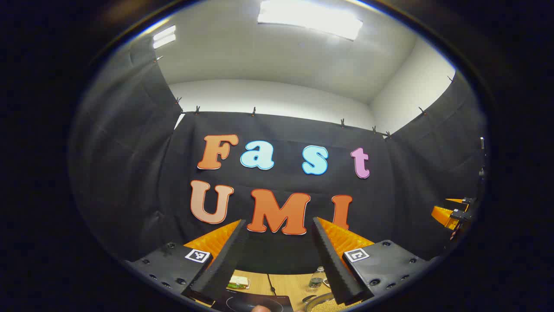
Input: What depth would a depth sensor at the camera report for the spot at 307,167?
Output: 0.827 m, roughly.
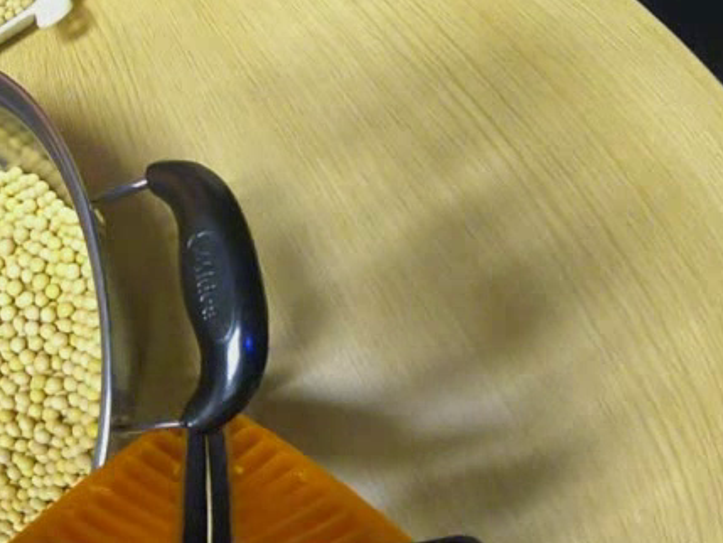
Input: What depth would a depth sensor at the camera report for the spot at 498,473?
Output: 0.169 m, roughly.
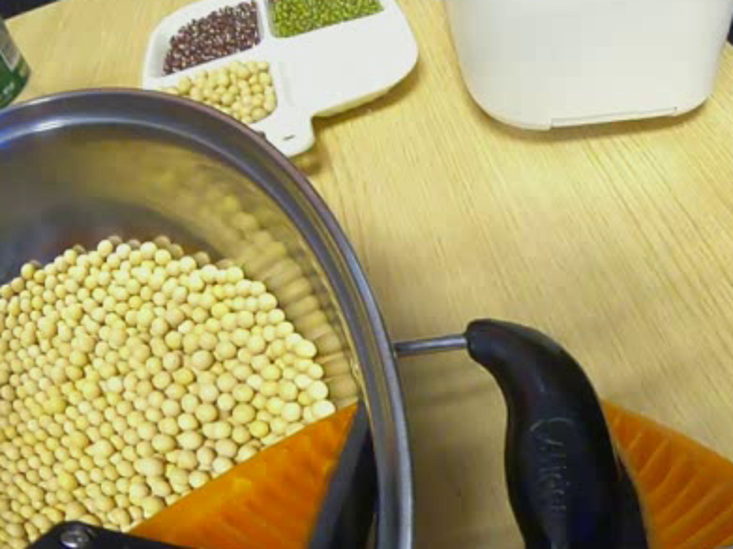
Input: What depth would a depth sensor at the camera report for the spot at 394,278?
Output: 0.231 m, roughly.
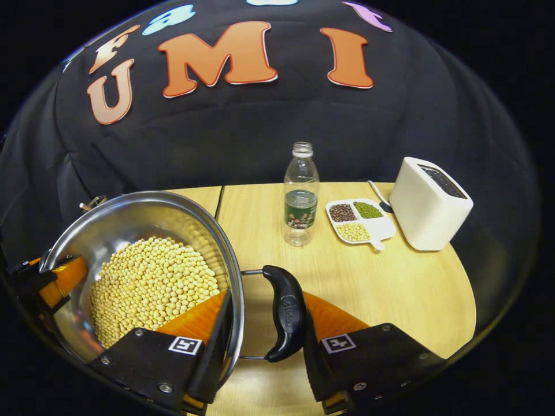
Input: What depth would a depth sensor at the camera report for the spot at 178,178?
Output: 0.618 m, roughly.
